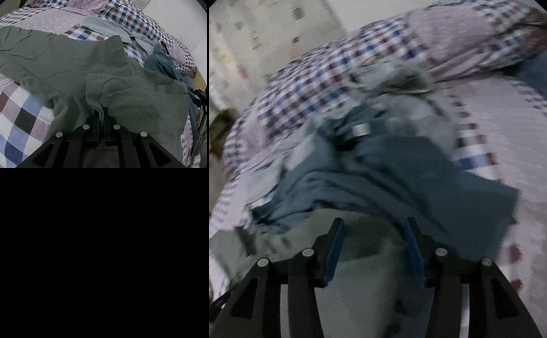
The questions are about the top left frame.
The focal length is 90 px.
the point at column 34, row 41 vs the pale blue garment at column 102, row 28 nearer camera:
point at column 34, row 41
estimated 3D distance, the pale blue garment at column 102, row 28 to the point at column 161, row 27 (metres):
0.69
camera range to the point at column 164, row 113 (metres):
0.16
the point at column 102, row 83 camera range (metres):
0.14
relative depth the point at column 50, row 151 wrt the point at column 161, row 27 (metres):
-0.51
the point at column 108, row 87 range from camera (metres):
0.14
